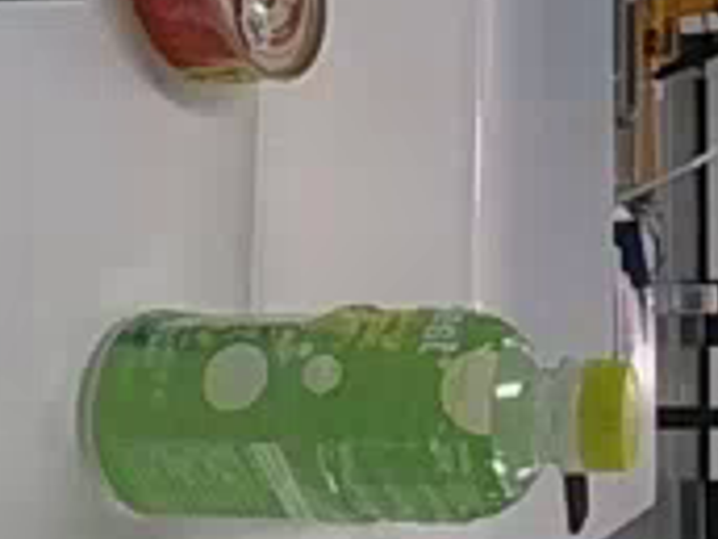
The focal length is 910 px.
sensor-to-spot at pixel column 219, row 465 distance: 0.25 metres.
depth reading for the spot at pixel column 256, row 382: 0.24 metres.
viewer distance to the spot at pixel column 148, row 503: 0.27 metres.
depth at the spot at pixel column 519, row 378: 0.24 metres.
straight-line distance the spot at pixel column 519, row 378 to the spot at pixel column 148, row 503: 0.11 metres.
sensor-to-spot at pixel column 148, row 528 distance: 0.28 metres.
